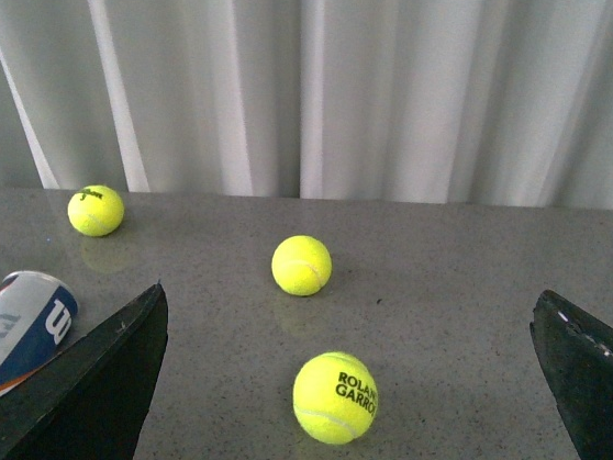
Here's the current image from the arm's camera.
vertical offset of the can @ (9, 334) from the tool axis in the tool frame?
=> The vertical component of the can @ (9, 334)'s offset from the gripper axis, in the wrist image, is 20.7 cm down.
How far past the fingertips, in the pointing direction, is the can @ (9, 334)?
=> Along where the gripper points, the separation between its tips and the can @ (9, 334) is 18.0 cm.
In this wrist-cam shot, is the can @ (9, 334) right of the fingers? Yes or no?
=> no
